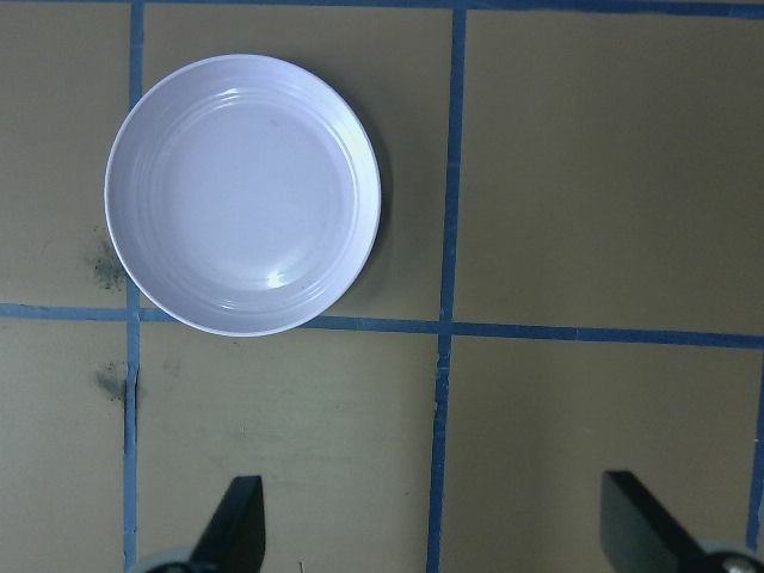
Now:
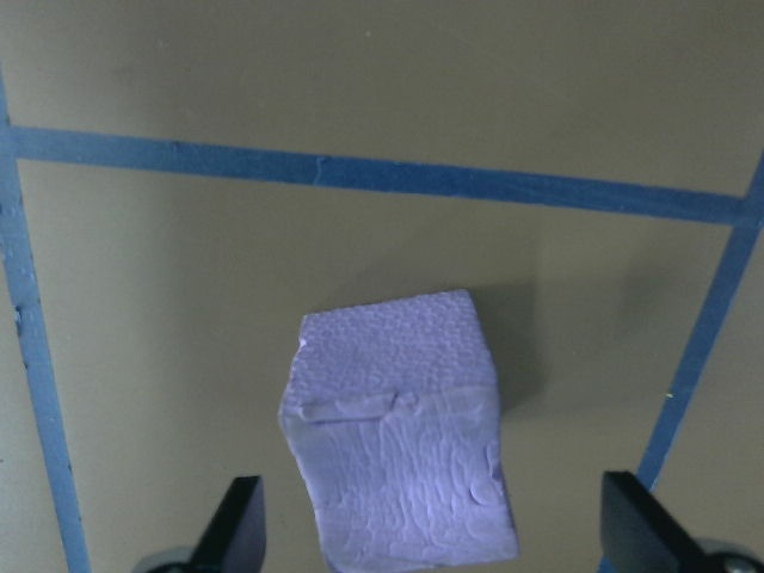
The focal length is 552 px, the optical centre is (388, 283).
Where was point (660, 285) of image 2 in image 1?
[739, 379]
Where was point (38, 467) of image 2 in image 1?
[427, 496]
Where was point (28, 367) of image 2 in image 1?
[436, 434]
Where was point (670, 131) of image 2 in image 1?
[727, 309]
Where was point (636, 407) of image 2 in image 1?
[743, 448]
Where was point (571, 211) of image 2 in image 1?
[690, 346]
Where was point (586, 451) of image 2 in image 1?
[721, 477]
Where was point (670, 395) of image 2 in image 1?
[759, 440]
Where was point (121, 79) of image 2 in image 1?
[502, 300]
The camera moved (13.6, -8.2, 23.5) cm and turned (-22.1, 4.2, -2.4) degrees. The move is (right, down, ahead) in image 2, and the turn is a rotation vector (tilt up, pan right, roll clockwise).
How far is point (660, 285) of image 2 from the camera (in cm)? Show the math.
Match in image 1: (739, 379)
Lens distortion: small
With the camera's turn undone = (739, 379) rotated by (22.1, -4.2, 2.4) degrees = (686, 177)
Shift in y = 177 − 285 = -108 px
Pixels from centre = 177 − 283 = -106 px
Depth = (focal length × move down − pixels from centre × move ahead) / shift = (552 × (-8.2) − (-106) × 23.5) / (-108) = (-4526.4 − (-2491)) / (-108) = -2035.4 / (-108) = 18.8 cm
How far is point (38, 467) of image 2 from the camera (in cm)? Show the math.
Match in image 1: (427, 496)
Lens distortion: small
With the camera's turn undone = (427, 496) rotated by (22.1, -4.2, 2.4) degrees = (381, 274)
Shift in x = 381 − 38 = 343 px
Pixels from centre = 381 − 388 = -7 px
Depth = (focal length × move right − pixels from centre × move ahead) / shift = (552 × 13.6 − (-7) × 23.5) / 343 = (7507.2 − (-164.5)) / 343 = 7671.7 / 343 = 22.4 cm
